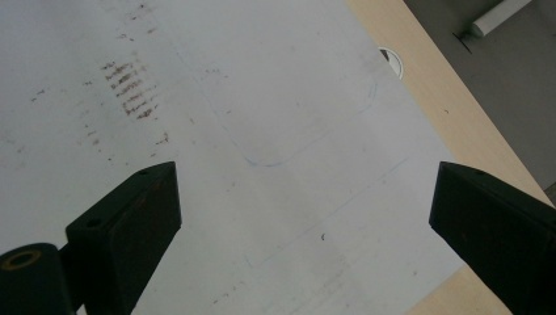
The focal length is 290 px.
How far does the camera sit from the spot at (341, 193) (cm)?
The estimated depth of the spot at (341, 193) from the camera is 30.3cm.
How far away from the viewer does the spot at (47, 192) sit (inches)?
The spot at (47, 192) appears at a camera distance of 10.7in.
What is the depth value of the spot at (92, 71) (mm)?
From the lens, the spot at (92, 71) is about 296mm away.
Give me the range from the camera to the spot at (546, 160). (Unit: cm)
The z-distance from the camera to the spot at (546, 160) is 111.7cm.
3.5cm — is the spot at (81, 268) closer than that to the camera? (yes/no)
No.
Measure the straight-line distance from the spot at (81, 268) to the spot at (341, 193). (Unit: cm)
The Euclidean distance from the spot at (81, 268) to the spot at (341, 193) measures 26.7cm.
